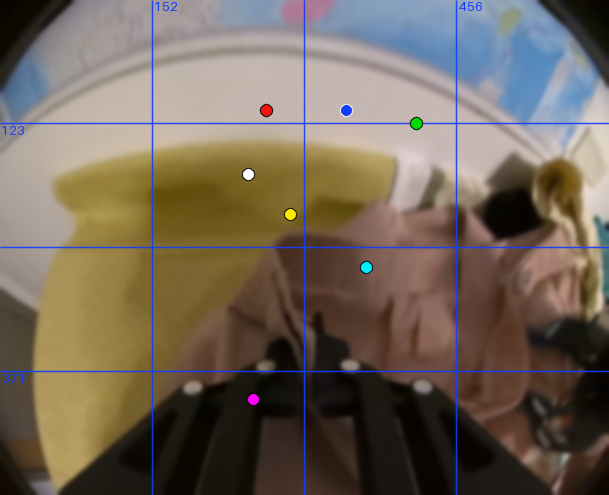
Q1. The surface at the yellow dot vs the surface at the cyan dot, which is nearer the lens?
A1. The surface at the cyan dot

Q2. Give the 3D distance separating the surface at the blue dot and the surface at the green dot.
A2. 0.078 meters

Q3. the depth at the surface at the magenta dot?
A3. 0.064 meters

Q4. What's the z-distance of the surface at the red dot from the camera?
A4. 0.180 meters

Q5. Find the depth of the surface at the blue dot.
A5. 0.183 meters

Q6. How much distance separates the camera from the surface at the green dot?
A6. 0.191 meters

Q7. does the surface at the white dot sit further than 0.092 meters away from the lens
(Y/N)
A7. Y

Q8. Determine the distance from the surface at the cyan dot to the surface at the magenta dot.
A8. 0.125 meters

